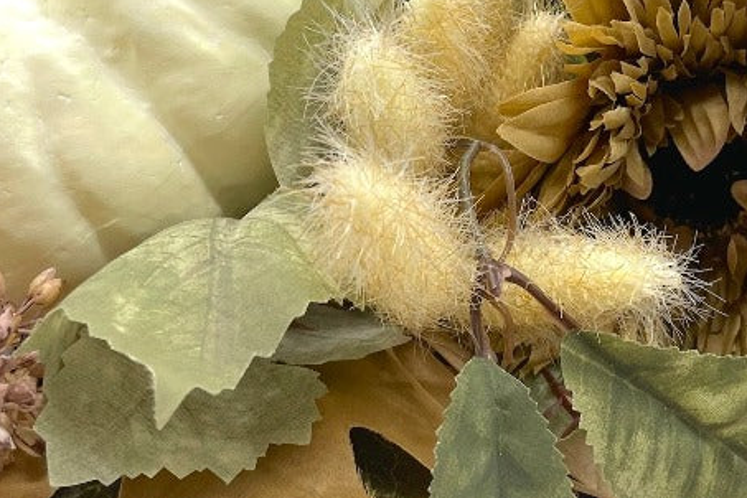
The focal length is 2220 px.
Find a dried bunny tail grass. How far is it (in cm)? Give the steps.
Position in the image: (599, 281)
Opposite edges: (510, 264), (700, 291)
Size in pixels = √((700 − 510)² + (291 − 264)²) = 192 px
True size ≈ 4.2 cm
Distance = focal length × true size / size in pixels = 2220 × 4.2 / 192 = 48.6 cm
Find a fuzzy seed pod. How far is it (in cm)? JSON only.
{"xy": [465, 15], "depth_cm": 51.7}
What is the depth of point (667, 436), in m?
0.48
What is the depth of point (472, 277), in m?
0.48
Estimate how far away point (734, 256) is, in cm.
51.3
